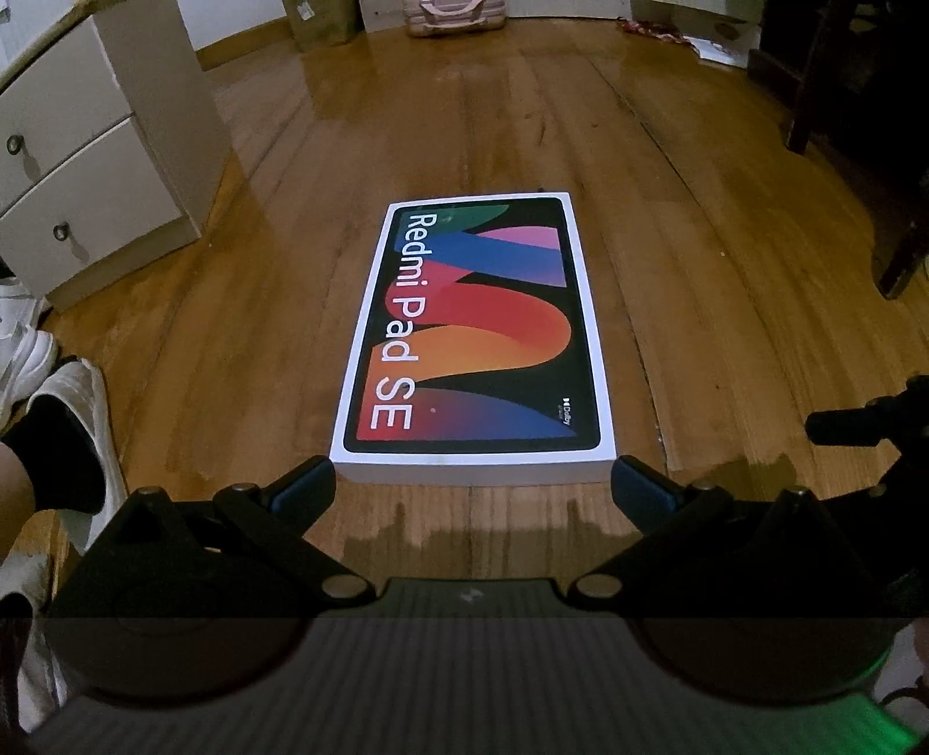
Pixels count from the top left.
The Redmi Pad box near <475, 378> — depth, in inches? 10.7 in.
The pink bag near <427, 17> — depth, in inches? 33.3 in.
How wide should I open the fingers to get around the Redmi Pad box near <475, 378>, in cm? 16.8 cm.
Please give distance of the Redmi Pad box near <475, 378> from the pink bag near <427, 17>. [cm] 106.2 cm.
